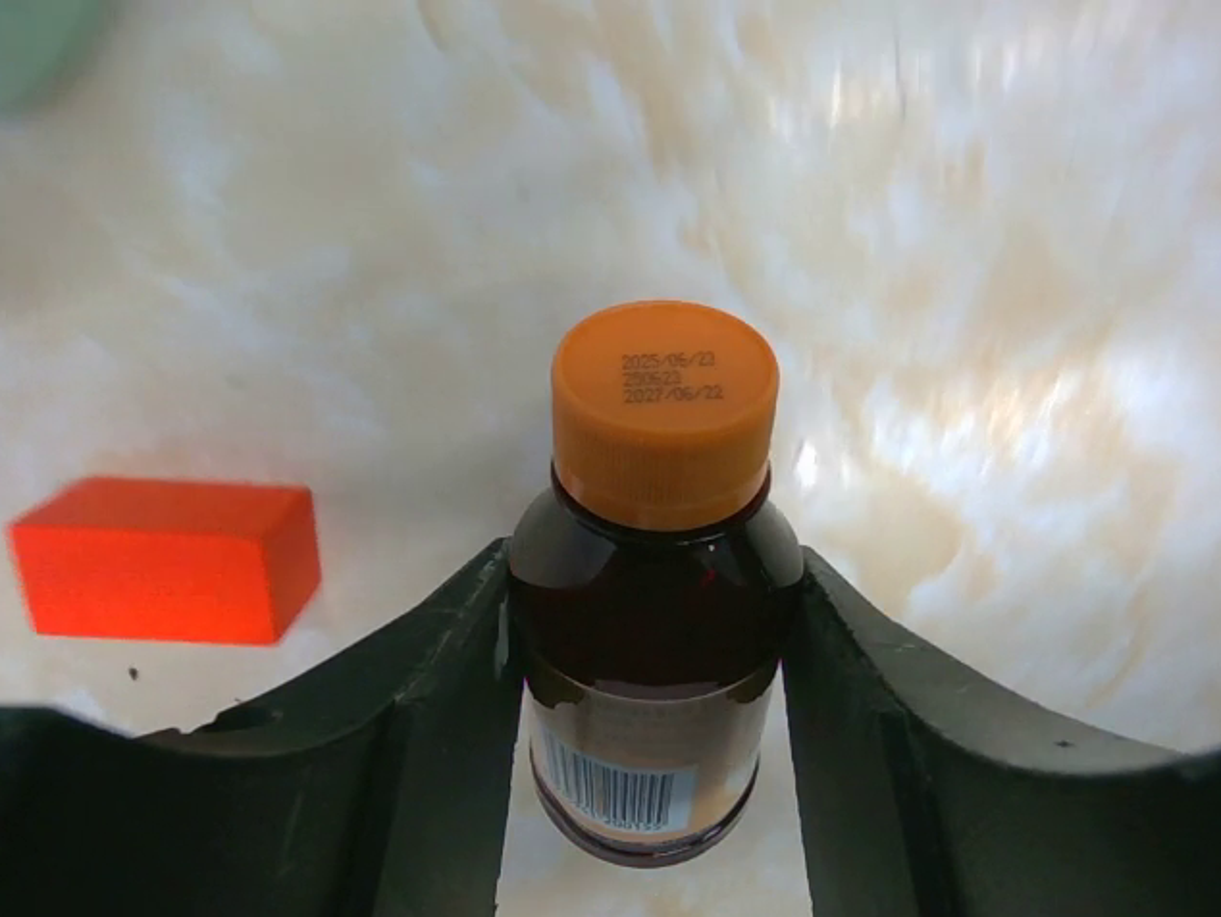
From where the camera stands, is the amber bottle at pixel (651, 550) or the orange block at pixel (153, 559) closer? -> The amber bottle
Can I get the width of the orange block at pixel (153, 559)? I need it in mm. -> 34 mm
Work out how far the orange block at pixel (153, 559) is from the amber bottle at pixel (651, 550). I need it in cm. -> 11.3 cm
